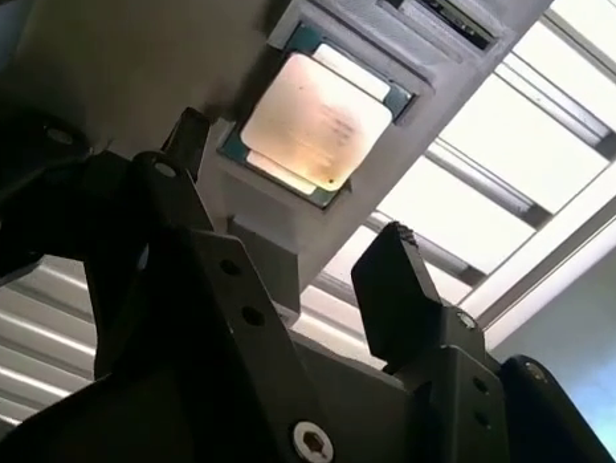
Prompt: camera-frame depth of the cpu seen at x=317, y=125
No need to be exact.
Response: It's roughly 18 centimetres from the lens.

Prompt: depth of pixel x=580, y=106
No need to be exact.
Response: It's roughly 21 centimetres from the lens.

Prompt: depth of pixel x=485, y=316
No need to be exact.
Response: It's roughly 27 centimetres from the lens.

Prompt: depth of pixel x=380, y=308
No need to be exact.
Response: It's roughly 14 centimetres from the lens.

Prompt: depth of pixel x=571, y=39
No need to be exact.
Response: It's roughly 19 centimetres from the lens.

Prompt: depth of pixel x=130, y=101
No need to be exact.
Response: It's roughly 18 centimetres from the lens.

